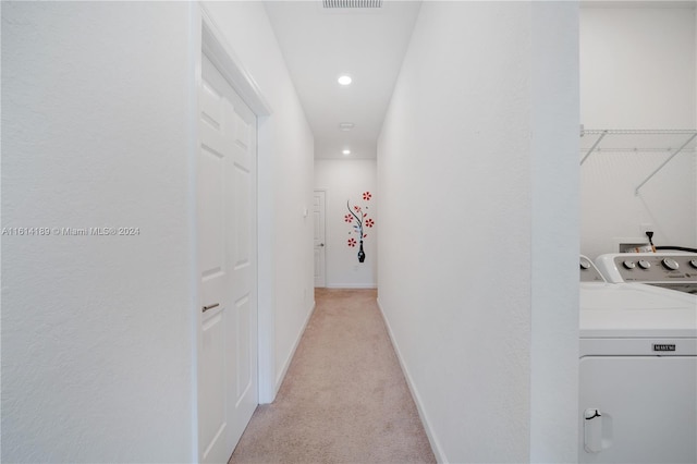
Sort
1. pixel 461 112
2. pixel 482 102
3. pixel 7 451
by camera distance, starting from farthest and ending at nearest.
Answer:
pixel 461 112
pixel 482 102
pixel 7 451

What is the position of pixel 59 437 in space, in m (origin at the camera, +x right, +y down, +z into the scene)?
(-0.65, 0.46, 0.58)

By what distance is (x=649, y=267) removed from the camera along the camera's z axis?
1.37 metres

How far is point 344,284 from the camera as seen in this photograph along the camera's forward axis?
219 inches

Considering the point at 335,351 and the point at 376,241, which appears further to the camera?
the point at 376,241

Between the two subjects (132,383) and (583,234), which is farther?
(583,234)

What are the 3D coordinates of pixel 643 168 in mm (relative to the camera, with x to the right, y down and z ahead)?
(1920, -415, 1683)

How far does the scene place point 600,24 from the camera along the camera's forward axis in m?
1.69

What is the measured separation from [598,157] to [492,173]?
1.46 meters

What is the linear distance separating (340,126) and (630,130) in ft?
9.93

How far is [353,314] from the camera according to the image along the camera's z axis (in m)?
3.82

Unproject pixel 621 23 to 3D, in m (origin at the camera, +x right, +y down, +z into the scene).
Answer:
(1.78, -1.36, 1.68)

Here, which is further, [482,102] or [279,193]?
[279,193]

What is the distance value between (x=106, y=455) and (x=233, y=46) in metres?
1.67

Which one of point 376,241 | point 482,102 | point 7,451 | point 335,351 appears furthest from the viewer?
point 376,241

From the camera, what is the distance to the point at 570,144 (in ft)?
2.22

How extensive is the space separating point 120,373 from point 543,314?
1.16m

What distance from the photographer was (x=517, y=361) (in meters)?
0.74

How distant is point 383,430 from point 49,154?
1.96 metres

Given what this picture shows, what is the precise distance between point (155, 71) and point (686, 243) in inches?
118

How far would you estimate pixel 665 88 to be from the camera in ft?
5.41

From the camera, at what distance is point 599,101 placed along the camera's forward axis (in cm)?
169

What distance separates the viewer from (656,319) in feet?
2.76
